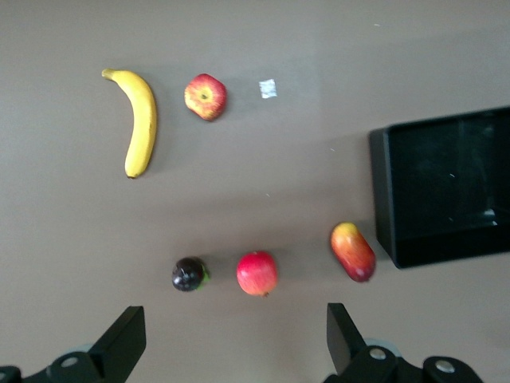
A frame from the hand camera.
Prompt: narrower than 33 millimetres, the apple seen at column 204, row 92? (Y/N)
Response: N

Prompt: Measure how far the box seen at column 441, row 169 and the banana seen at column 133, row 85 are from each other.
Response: 57.7 centimetres

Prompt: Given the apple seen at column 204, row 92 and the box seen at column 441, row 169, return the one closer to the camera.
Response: the apple

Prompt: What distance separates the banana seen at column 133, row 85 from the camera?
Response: 51.9 centimetres

